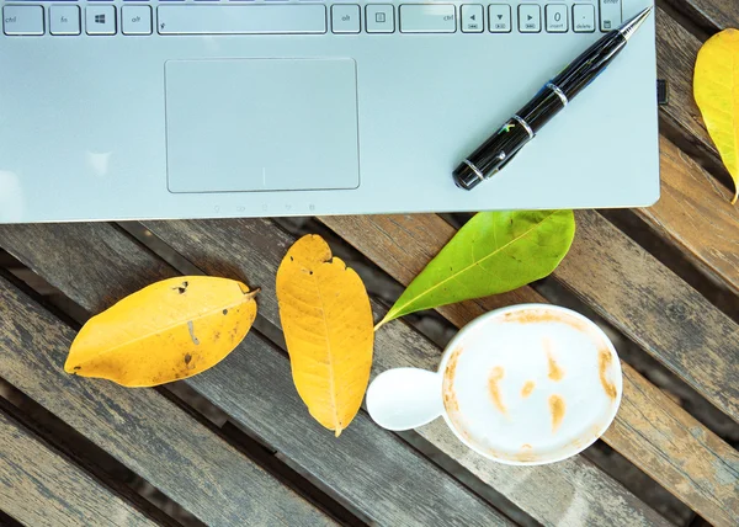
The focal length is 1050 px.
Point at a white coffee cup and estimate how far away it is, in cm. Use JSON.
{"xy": [512, 386], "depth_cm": 57.7}
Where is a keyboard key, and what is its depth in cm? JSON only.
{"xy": [240, 19], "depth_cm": 53.0}
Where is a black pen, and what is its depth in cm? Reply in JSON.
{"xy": [545, 106], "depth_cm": 53.1}
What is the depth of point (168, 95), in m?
0.54
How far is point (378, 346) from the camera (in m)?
0.60
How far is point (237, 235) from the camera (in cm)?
60.3
